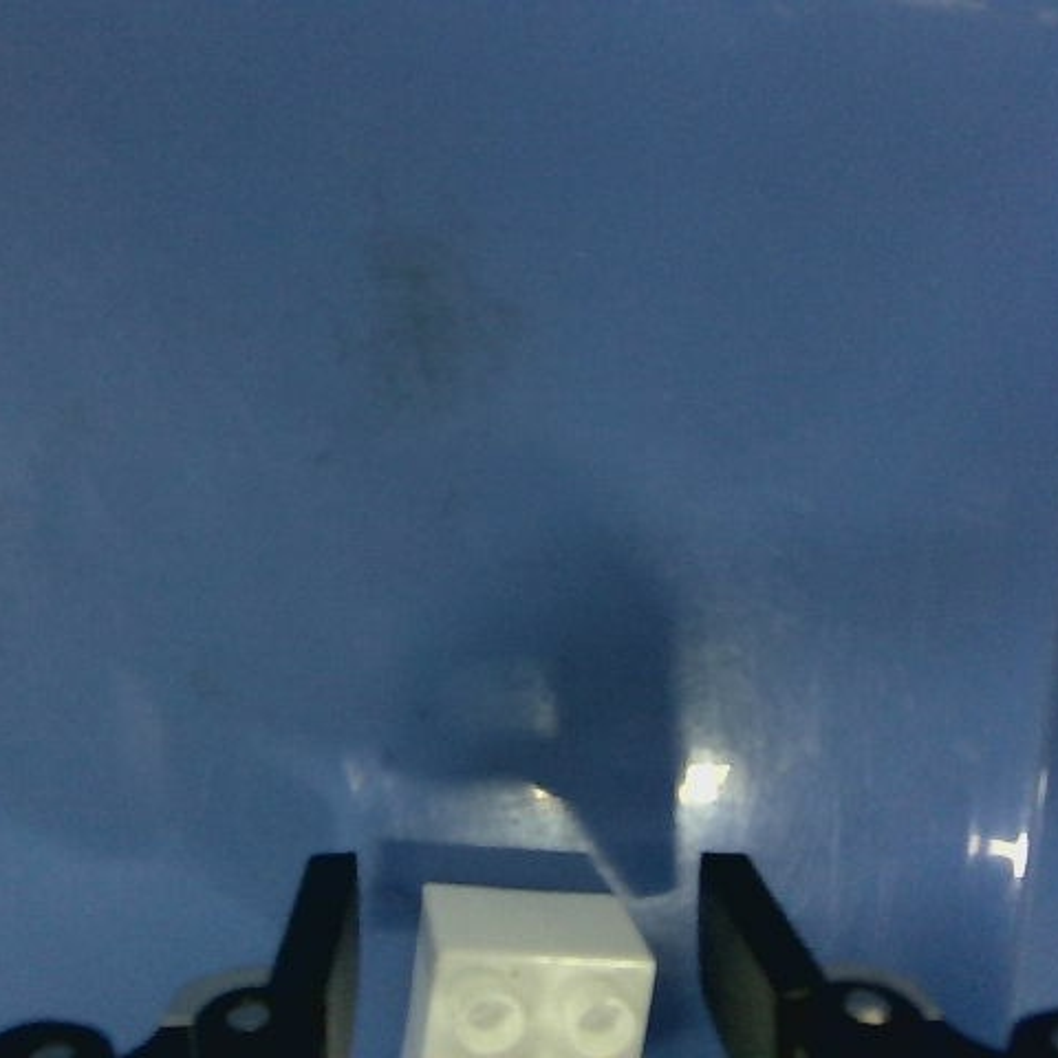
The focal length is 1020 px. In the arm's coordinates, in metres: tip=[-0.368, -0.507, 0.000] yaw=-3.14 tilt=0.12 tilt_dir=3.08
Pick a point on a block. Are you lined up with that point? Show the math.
Block: pixel (523, 975)
Where the gripper would land: (536, 899)
Error right in the picture ≈ -0.004 m
Error up in the picture ≈ -0.004 m
Picture right, in the arm's axes = (cos(yaw), sin(yaw)) = (cos(-3.14), sin(-3.14)) = (-1.000, -0.002)
Picture up, in the arm's axes = (-sin(yaw), cos(yaw)) = (0.002, -1.000)
Move = error right * picture right + error up * picture up = -0.004 * (-1.000, -0.002) + (-0.004) * (0.002, -1.000) = (0.004, 0.004) m
New position = tip + move = (-0.368, -0.507) + (0.004, 0.004) = (-0.364, -0.503) m
Distance to move = sqrt(0.004^2 + 0.004^2) = 0.006 m
Lined up (within 0.02 m)? 0.006 < 0.02, so yes
